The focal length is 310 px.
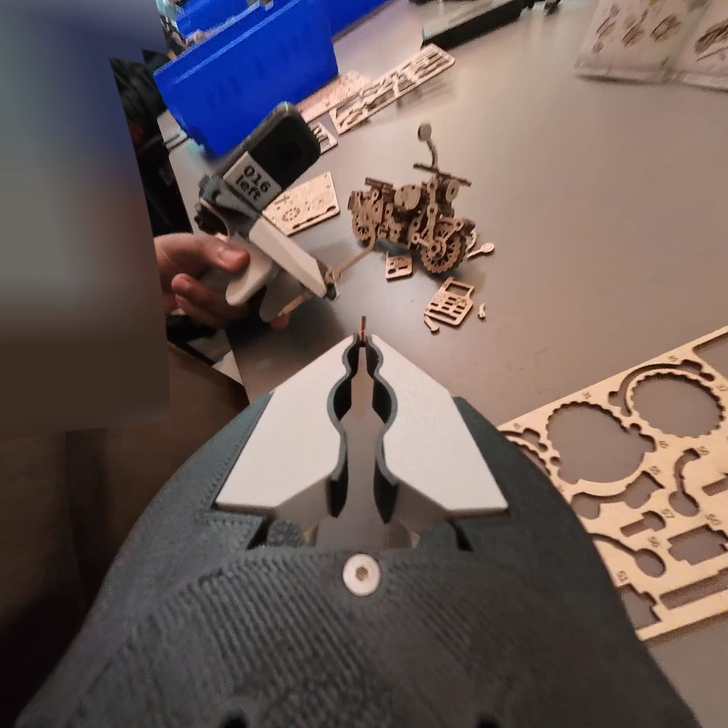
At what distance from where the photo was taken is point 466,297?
21.4 cm

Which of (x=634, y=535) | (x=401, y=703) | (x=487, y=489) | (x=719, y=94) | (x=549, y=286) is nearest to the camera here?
(x=401, y=703)

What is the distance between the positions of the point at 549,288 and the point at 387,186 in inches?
5.78

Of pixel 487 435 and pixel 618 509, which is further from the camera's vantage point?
pixel 618 509

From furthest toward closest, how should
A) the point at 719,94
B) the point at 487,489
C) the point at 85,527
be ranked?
the point at 719,94, the point at 85,527, the point at 487,489

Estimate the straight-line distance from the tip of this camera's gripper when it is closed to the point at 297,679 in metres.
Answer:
0.126

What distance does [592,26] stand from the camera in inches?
11.15

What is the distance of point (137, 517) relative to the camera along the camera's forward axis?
172 millimetres

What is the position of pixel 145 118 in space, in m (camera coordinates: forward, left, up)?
(0.843, 0.603, 0.679)

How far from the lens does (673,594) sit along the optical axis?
0.379 ft

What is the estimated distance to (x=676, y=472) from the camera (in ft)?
0.437

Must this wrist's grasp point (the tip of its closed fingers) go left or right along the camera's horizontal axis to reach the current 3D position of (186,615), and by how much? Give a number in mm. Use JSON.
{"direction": "left", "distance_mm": 26}

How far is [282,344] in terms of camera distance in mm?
255

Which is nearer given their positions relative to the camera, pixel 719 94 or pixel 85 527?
pixel 85 527

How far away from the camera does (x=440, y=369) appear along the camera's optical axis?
196 mm

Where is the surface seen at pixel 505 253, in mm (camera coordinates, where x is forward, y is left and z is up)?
(227, -105, 82)

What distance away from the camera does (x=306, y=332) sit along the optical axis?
9.96 inches

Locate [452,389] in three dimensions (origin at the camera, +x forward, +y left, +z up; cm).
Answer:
(18.7, -5.4, -1.6)

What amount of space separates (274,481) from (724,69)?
416 millimetres

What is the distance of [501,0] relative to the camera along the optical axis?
0.414 m

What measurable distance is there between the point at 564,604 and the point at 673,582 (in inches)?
4.56

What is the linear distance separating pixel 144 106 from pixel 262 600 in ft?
4.047

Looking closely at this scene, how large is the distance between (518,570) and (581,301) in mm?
187

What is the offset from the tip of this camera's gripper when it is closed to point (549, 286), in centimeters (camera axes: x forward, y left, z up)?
(4.8, -12.2, 3.7)

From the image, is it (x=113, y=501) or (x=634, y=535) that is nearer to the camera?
(x=634, y=535)

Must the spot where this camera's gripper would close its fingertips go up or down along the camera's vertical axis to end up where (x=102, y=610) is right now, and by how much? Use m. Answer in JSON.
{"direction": "down", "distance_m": 0.054}

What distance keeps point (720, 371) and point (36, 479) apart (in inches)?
13.09
